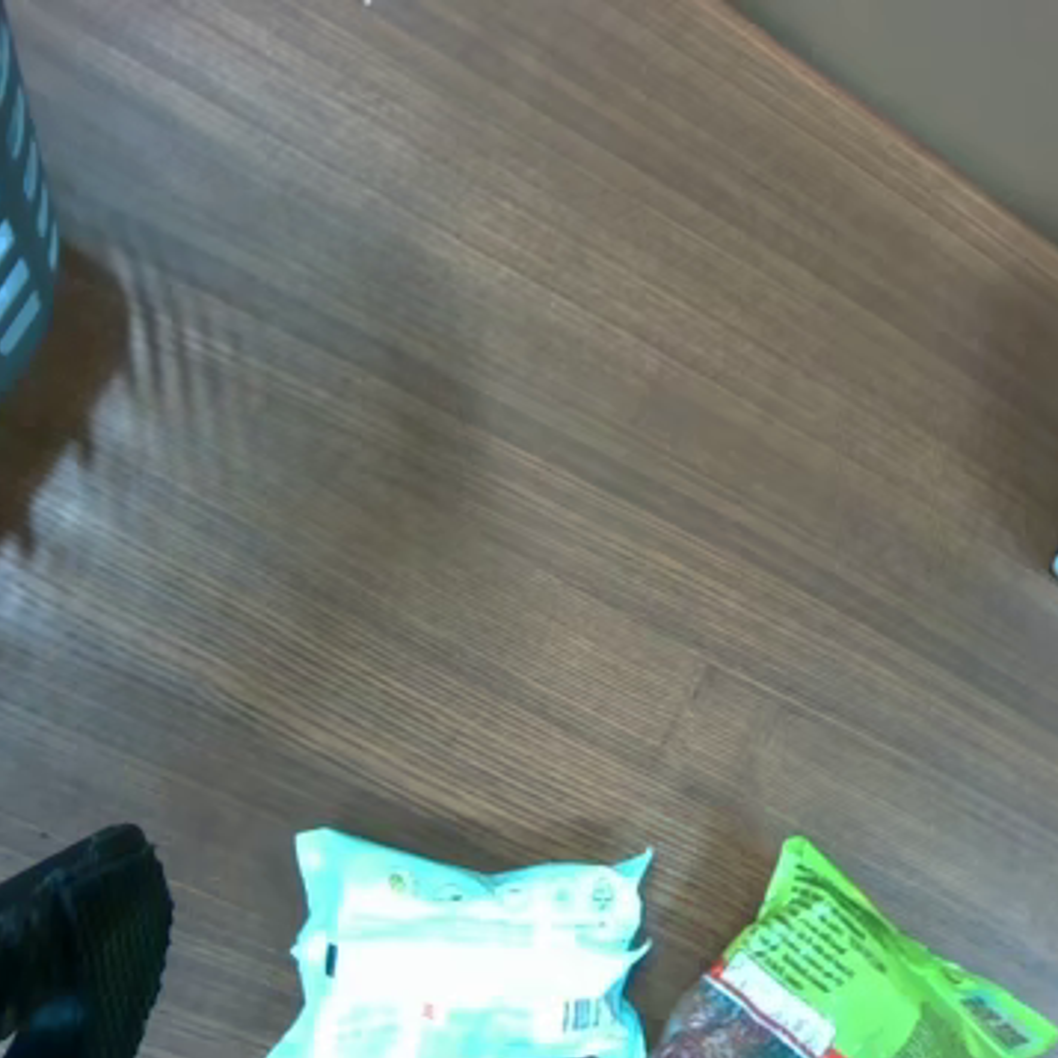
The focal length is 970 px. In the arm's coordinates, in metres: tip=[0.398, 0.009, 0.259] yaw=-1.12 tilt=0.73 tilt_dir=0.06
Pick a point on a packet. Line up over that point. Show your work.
Packet: at (463, 964)
Going straight down, the gripper lands at: (405, 773)
Offset right in the image ≈ 0.019 m
Offset up in the image ≈ -0.059 m
Image right, in the arm's axes = (cos(yaw), sin(yaw)) = (cos(-1.12), sin(-1.12)) = (0.436, -0.900)
Image up, in the arm's axes = (-sin(yaw), cos(yaw)) = (0.900, 0.436)
Move = offset right * image right + offset up * image up = 0.019 * (0.436, -0.900) + (-0.059) * (0.900, 0.436) = (-0.045, -0.043) m
Target = tip + move = (0.398, 0.009) + (-0.045, -0.043) = (0.353, -0.034) m
Length of the move = sqrt((-0.045)^2 + (-0.043)^2) = 0.062 m
Lined up already (within 0.02 m)? 0.062 >= 0.02, so no
